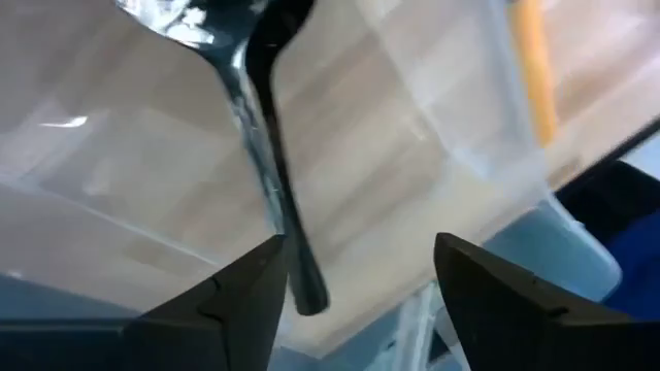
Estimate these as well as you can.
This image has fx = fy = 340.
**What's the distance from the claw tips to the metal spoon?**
3.0 inches

